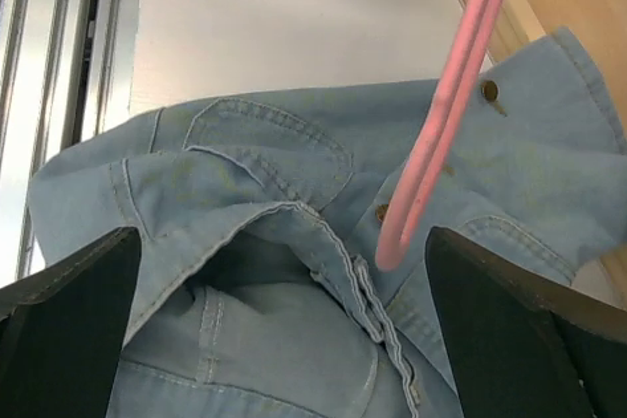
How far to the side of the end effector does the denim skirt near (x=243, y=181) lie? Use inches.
Left by 1.0 in
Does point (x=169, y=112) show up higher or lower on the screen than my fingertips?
Higher
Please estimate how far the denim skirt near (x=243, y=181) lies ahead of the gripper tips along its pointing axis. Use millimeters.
About 126 mm
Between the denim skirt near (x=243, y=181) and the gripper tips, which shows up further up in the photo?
The denim skirt near (x=243, y=181)
